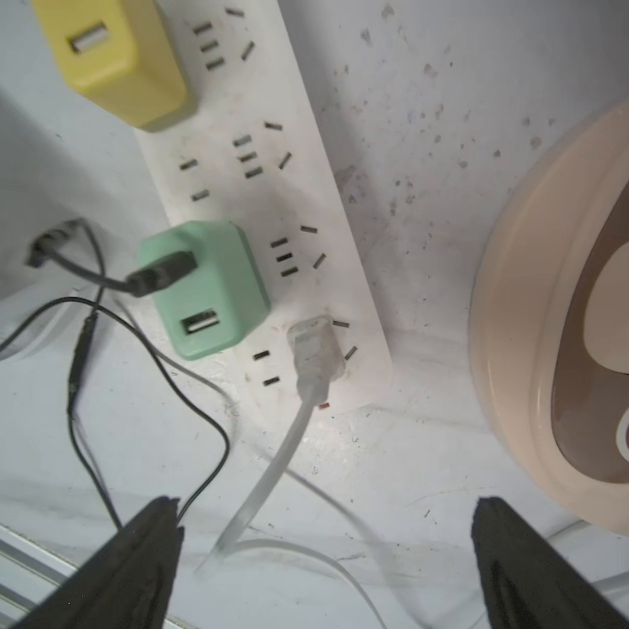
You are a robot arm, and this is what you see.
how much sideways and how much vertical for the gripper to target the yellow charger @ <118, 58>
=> 6.6 cm left / 10.5 cm up
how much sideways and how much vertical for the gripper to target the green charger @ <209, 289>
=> 4.0 cm left / 4.4 cm up
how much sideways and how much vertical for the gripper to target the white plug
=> 0.9 cm left / 1.2 cm up
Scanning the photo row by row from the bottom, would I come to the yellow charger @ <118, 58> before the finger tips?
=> no
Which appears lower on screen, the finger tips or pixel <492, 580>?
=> pixel <492, 580>
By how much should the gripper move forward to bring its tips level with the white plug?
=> 6.0 cm
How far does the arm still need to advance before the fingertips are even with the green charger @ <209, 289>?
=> 4.2 cm
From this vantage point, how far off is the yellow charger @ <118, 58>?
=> 10.6 cm
